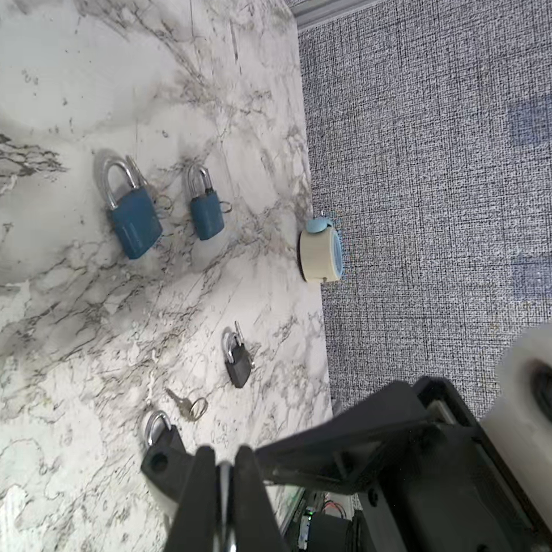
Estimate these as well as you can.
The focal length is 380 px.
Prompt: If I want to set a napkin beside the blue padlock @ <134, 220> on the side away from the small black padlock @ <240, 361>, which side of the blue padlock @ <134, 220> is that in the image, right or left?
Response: Left

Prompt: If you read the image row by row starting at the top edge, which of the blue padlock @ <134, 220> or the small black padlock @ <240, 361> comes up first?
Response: The blue padlock

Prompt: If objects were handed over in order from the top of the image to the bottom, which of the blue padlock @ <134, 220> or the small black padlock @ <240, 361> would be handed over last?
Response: The small black padlock

